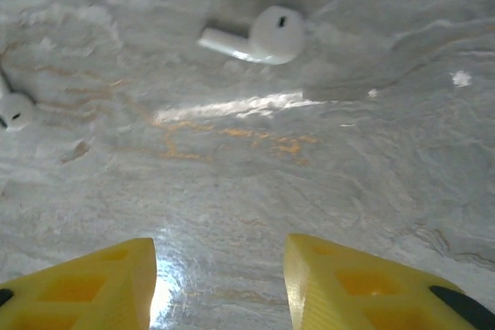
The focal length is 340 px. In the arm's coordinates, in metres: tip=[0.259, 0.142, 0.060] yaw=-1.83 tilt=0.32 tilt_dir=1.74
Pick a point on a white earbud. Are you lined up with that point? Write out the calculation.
White earbud: at (276, 39)
Where the gripper would land: (255, 146)
Offset right in the image ≈ 0.006 m
Offset up in the image ≈ 0.046 m
Image right, in the arm's axes = (cos(yaw), sin(yaw)) = (cos(-1.83), sin(-1.83)) = (-0.256, -0.967)
Image up, in the arm's axes = (-sin(yaw), cos(yaw)) = (0.967, -0.256)
Move = offset right * image right + offset up * image up = 0.006 * (-0.256, -0.967) + 0.046 * (0.967, -0.256) = (0.043, -0.018) m
Target = tip + move = (0.259, 0.142) + (0.043, -0.018) = (0.302, 0.124) m
Distance to move = sqrt(0.043^2 + (-0.018)^2) = 0.047 m
Lined up (within 0.02 m)? 0.047 >= 0.02, so no
